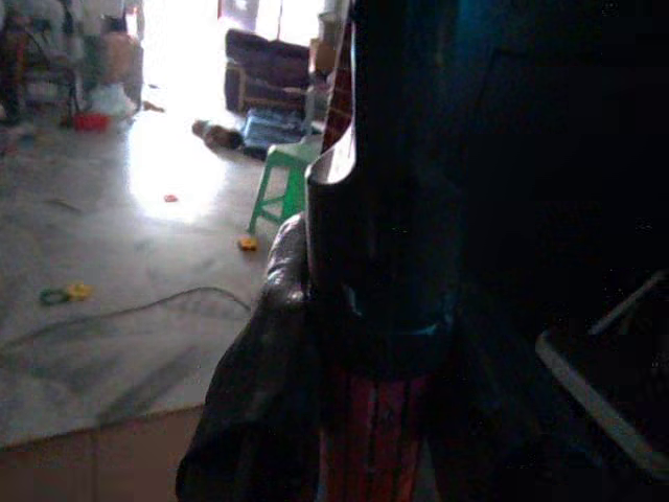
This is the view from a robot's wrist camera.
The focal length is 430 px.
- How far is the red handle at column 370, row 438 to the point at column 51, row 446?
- 113.3 centimeters or so.
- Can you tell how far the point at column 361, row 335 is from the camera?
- The point at column 361, row 335 sits about 6.3 centimeters away.
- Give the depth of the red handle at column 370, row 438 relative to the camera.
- 7.4 centimeters or so.
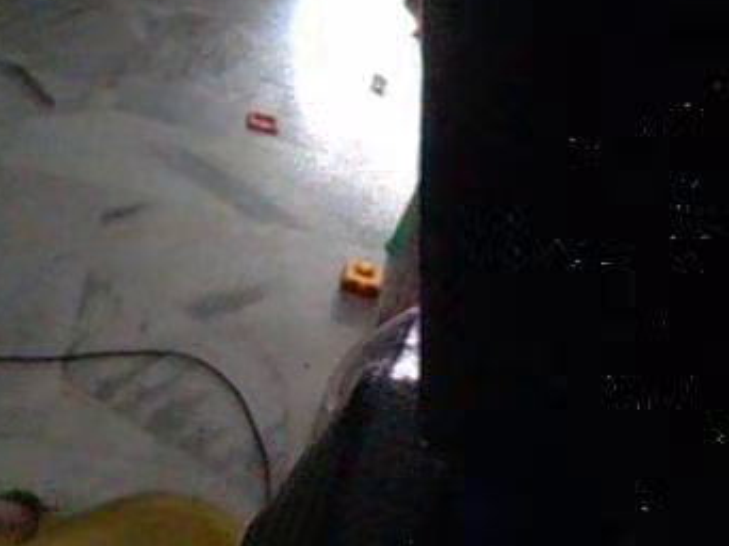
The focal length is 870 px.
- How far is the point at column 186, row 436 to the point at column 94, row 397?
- 12.7 centimeters or so.
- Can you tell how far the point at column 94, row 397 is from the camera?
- The point at column 94, row 397 sits about 114.8 centimeters away.
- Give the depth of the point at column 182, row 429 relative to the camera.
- 113.5 centimeters or so.
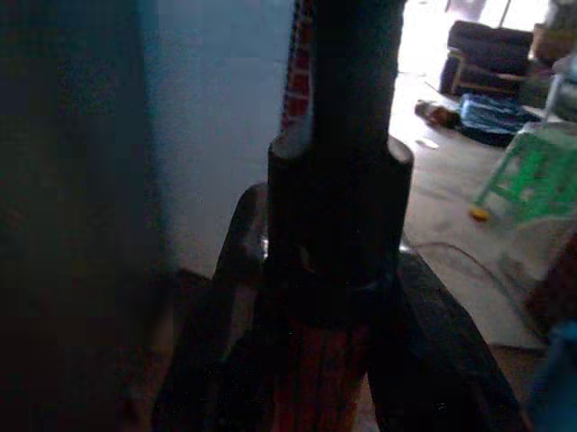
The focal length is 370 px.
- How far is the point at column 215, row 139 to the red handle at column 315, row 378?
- 83.6 centimeters or so.
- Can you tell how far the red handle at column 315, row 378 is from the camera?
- The red handle at column 315, row 378 sits about 7.2 centimeters away.
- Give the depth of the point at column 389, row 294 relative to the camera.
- 6.5 centimeters or so.
